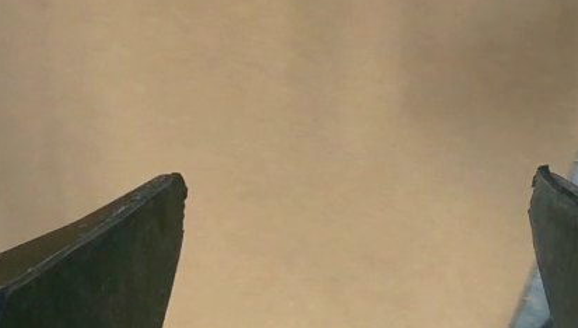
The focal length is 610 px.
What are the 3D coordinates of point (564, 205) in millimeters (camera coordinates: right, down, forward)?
(57, 9, 119)

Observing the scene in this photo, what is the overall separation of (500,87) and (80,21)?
0.202 meters

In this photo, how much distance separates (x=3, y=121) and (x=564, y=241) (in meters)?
0.327

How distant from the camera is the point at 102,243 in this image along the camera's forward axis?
10.7 centimetres

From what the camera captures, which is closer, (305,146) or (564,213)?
(564,213)

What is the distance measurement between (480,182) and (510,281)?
0.036 m

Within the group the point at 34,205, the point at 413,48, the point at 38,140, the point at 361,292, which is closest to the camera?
the point at 413,48

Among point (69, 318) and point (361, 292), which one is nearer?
point (69, 318)

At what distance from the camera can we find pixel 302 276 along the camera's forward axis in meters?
0.258

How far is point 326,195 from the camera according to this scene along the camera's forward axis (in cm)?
23.7

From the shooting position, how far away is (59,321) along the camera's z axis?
9.4 centimetres

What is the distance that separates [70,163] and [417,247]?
19.9 cm

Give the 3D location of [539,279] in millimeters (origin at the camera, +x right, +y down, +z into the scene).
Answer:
(83, 38, 195)

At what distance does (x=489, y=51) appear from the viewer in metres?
0.180

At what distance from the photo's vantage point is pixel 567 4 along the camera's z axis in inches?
6.37

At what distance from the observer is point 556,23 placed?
0.165 m

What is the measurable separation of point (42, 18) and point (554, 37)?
24.7cm

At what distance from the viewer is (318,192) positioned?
23.9 cm

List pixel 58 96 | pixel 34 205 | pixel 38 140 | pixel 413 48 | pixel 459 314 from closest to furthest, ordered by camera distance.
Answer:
1. pixel 413 48
2. pixel 459 314
3. pixel 58 96
4. pixel 38 140
5. pixel 34 205

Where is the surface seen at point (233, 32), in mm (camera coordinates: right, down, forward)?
(-21, -52, 239)

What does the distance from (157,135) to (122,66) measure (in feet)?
0.116

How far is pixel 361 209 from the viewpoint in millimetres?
229

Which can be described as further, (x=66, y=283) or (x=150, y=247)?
(x=150, y=247)
